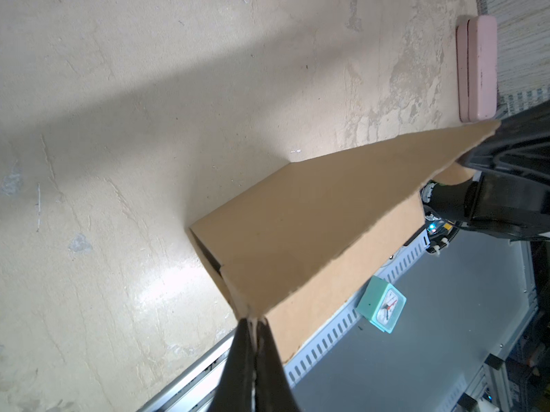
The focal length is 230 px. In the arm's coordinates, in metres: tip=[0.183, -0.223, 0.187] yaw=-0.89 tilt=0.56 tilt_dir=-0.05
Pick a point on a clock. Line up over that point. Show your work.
Clock: at (381, 304)
Going straight down, the gripper lands at: (187, 239)
Gap right in the image ≈ 0.278 m
Gap up in the image ≈ -0.111 m
Image right, in the arm's axes = (cos(yaw), sin(yaw)) = (cos(-0.89), sin(-0.89)) = (0.629, -0.777)
Image up, in the arm's axes = (-sin(yaw), cos(yaw)) = (0.777, 0.629)
Move = gap right × image right + gap up × image up = 0.278 × (0.629, -0.777) + (-0.111) × (0.777, 0.629) = (0.089, -0.286) m
Goal = tip + move = (0.183, -0.223) + (0.089, -0.286) = (0.272, -0.509) m
Length of the move = √(0.089² + (-0.286)²) = 0.300 m
Lined up before moving (within 0.02 m)? 0.300 ≥ 0.02, so no
